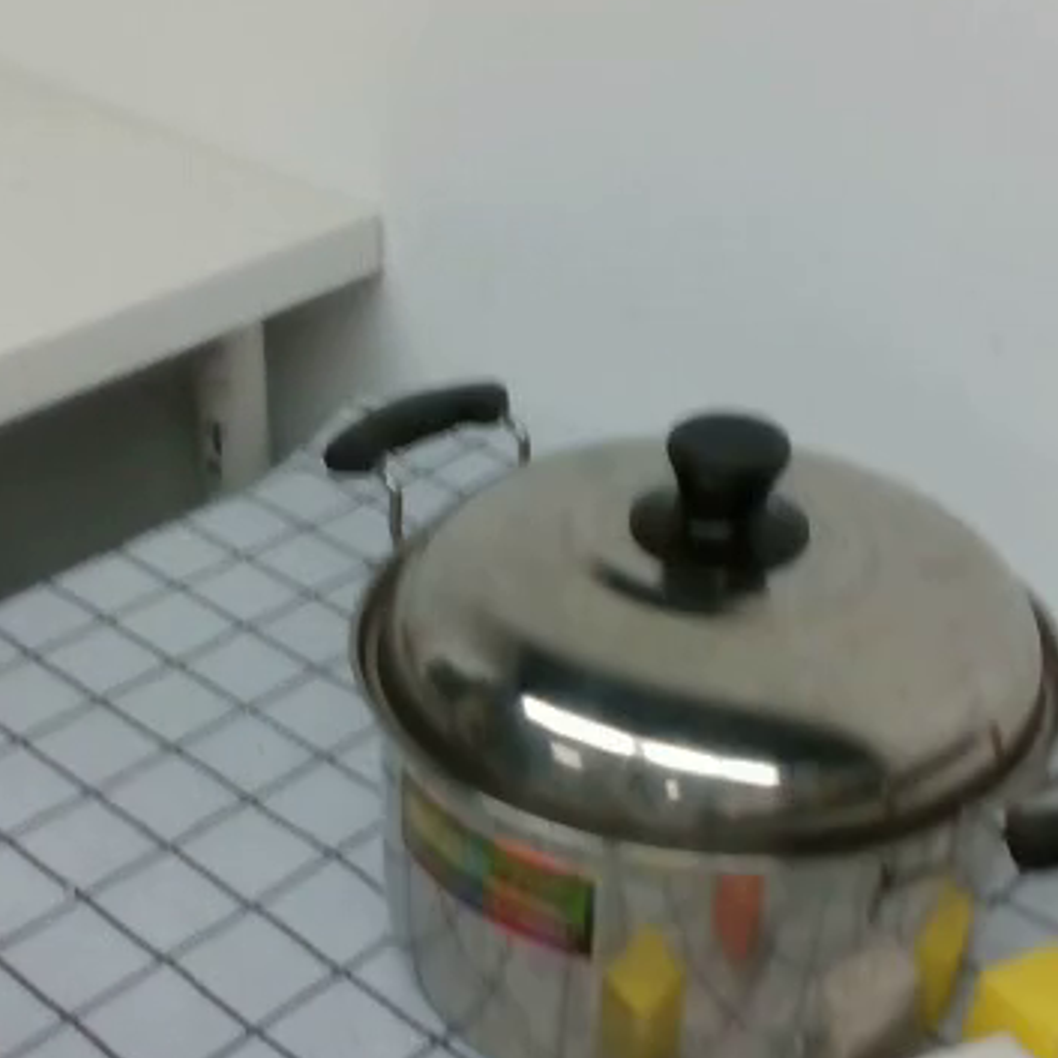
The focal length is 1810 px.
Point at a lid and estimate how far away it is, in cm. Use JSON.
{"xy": [747, 648], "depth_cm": 50.1}
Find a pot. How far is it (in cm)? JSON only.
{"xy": [552, 879], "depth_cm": 50.5}
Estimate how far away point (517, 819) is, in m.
0.495
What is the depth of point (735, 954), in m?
0.510
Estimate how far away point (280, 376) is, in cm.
106.3
